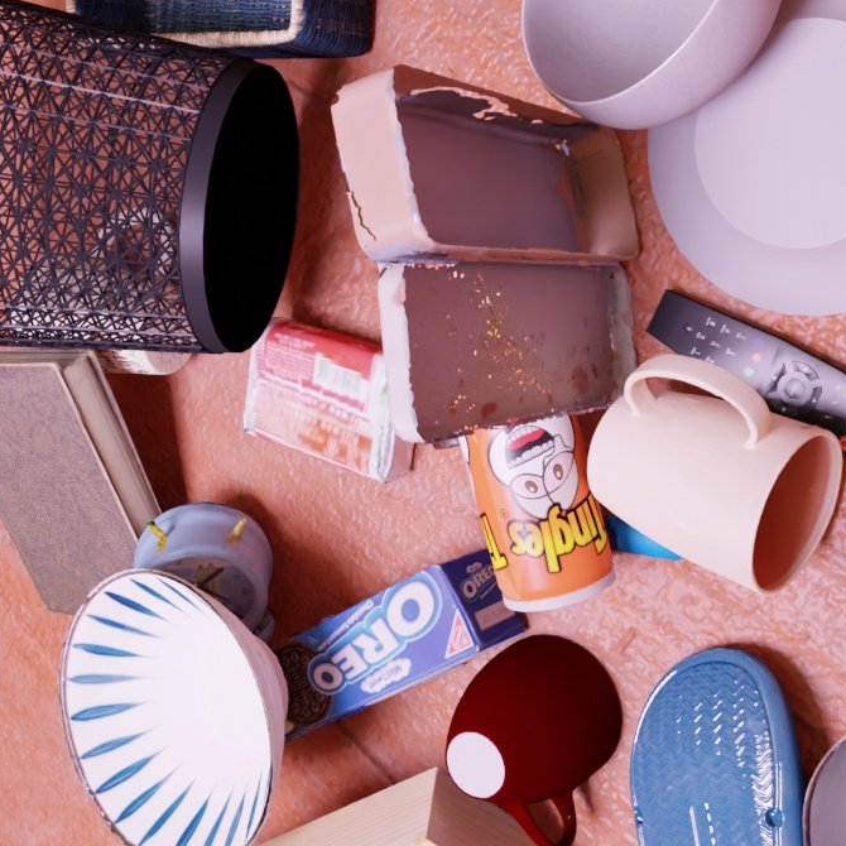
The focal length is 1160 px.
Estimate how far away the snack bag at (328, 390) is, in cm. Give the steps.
Edge pixels: (246, 390), (414, 445)
Real size parallel to the image plane ~ 10.8 cm
Size in pixels = sqrt((414 - 246)**2 + (445 - 390)**2) = 177 px
Depth = focal length * real size / size in pixels = 1160 * 10.8 / 177 = 70.8 cm
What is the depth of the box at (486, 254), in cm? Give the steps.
Edge pixels: (419, 69), (419, 443)
Real size parallel to the image plane ~ 17.1 cm
Size in pixels = 443 - 69 = 374 px
Depth = focal length * real size / size in pixels = 1160 * 17.1 / 374 = 53.0 cm
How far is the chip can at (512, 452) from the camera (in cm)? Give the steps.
Edge pixels: (514, 264), (514, 610)
Real size parallel to the image plane ~ 18.0 cm
Size in pixels = 610 - 264 = 346 px
Depth = focal length * real size / size in pixels = 1160 * 18.0 / 346 = 60.3 cm
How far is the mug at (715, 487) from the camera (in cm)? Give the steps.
Edge pixels: (607, 409), (822, 537)
Real size parallel to the image plane ~ 12.1 cm
Size in pixels = sqrt((822 - 607)**2 + (537 - 409)**2) = 250 px
Depth = focal length * real size / size in pixels = 1160 * 12.1 / 250 = 56.1 cm
